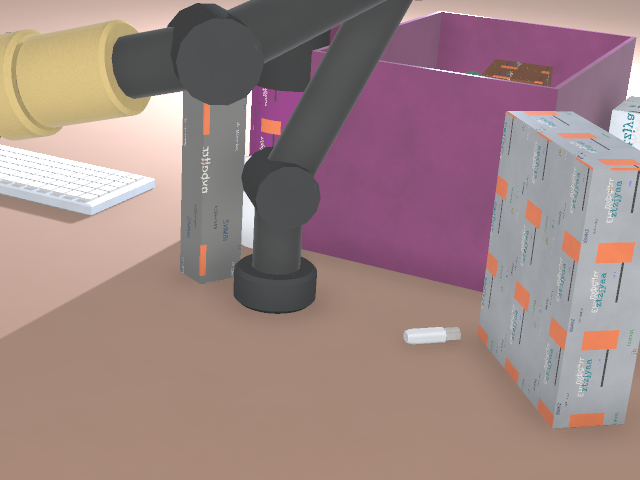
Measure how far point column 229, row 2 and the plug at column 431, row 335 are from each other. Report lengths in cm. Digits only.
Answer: 202.9
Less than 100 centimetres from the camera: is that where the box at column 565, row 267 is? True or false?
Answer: true
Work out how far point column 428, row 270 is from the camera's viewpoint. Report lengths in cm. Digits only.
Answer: 113.0
